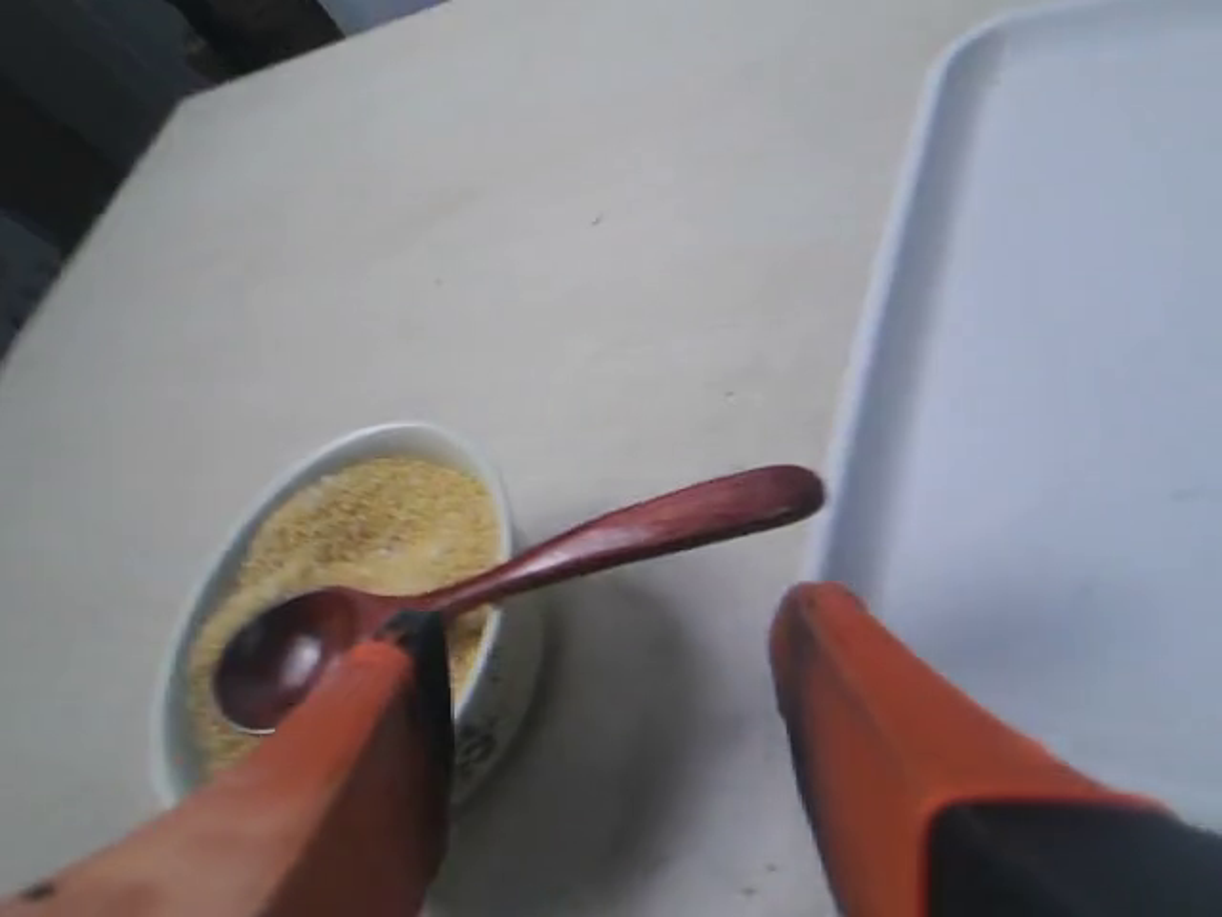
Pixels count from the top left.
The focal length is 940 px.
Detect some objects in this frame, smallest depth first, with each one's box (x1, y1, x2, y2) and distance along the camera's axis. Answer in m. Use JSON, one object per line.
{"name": "white bowl", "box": [153, 422, 542, 806], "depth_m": 0.231}
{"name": "white tray", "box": [813, 0, 1222, 825], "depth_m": 0.237}
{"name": "dark red spoon", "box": [214, 466, 823, 732], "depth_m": 0.256}

